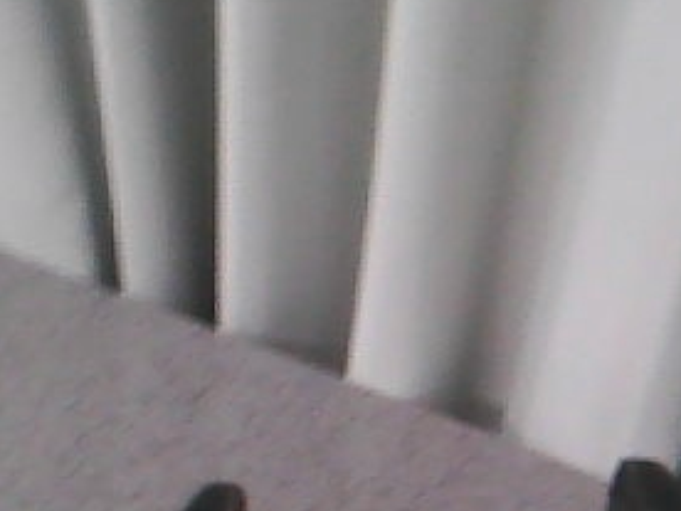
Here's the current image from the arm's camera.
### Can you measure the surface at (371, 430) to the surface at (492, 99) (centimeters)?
19.2cm

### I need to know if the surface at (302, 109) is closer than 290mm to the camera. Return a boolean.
false

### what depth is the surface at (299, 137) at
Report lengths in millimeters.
634mm

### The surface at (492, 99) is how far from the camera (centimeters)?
56.7cm

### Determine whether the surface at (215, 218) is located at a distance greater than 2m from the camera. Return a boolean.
false

